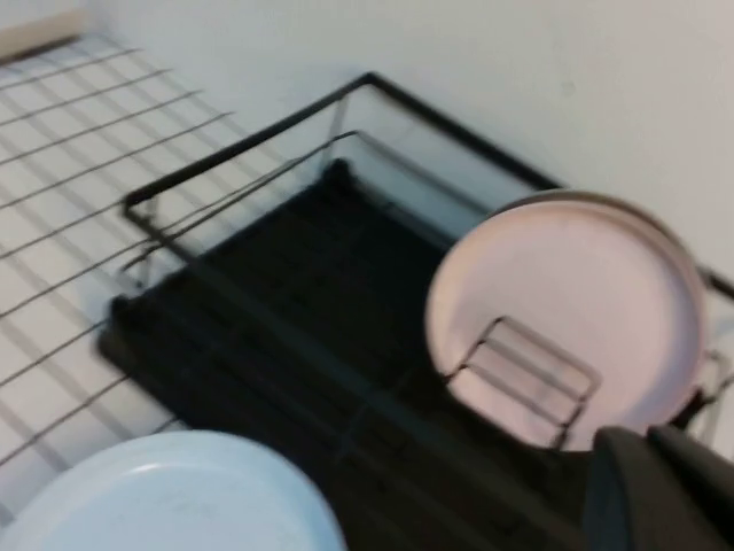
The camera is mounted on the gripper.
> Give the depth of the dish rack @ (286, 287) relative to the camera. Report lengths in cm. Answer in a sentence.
From where the picture was taken, the dish rack @ (286, 287) is about 58.8 centimetres away.
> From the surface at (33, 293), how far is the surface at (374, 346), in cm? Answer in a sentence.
The actual distance between the surface at (33, 293) and the surface at (374, 346) is close to 26.5 centimetres.
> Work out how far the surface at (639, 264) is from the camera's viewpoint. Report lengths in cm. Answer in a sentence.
Looking through the camera, the surface at (639, 264) is about 48.3 centimetres away.
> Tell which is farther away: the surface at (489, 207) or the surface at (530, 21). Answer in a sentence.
Between the surface at (489, 207) and the surface at (530, 21), the greater distance from the camera belongs to the surface at (489, 207).
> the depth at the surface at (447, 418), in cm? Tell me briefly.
The depth of the surface at (447, 418) is 53.2 centimetres.
